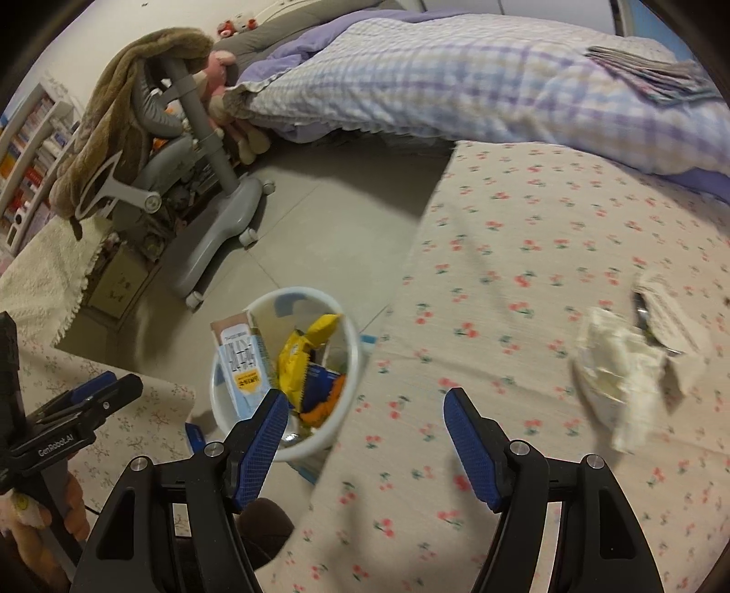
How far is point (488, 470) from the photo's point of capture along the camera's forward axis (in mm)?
68

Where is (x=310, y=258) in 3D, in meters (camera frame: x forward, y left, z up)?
(0.773, 0.160, 0.177)

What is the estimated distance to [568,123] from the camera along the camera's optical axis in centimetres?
22.1

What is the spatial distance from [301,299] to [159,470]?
10.15 inches

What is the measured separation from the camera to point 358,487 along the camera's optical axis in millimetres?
182

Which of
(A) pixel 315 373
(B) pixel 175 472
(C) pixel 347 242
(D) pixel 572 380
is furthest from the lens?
(C) pixel 347 242

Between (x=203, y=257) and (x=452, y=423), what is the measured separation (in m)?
1.034

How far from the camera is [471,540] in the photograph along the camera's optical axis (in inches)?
5.17

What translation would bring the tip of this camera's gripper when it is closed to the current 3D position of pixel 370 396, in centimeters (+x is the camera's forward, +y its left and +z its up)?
(8.5, -0.1, -2.2)

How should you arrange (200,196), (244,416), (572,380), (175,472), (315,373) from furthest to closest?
(200,196) → (315,373) → (244,416) → (572,380) → (175,472)

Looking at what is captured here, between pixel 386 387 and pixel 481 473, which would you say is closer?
pixel 481 473

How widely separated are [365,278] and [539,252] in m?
0.495

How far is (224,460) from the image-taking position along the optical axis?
0.069 metres

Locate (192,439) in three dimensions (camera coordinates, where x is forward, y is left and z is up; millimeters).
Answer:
(586, 458, -309)

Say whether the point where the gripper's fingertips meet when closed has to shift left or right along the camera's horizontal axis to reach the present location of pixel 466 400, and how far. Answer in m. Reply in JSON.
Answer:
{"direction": "right", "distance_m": 0.037}

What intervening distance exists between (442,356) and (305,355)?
0.400 ft

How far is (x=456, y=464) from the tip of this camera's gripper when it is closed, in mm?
87

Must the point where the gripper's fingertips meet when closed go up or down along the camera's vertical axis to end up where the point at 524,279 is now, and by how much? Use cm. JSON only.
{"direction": "up", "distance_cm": 7.0}

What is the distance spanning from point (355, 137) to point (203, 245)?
755mm

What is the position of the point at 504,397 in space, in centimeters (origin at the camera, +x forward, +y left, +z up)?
(16.8, -9.2, -5.1)

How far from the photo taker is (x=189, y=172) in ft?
3.987

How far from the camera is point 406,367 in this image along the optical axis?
0.696 feet

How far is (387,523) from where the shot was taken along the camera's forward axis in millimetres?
159

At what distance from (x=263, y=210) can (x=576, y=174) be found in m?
1.075

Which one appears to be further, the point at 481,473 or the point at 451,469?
the point at 451,469

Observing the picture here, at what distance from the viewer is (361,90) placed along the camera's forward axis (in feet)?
1.596

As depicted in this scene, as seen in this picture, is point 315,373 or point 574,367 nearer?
point 574,367
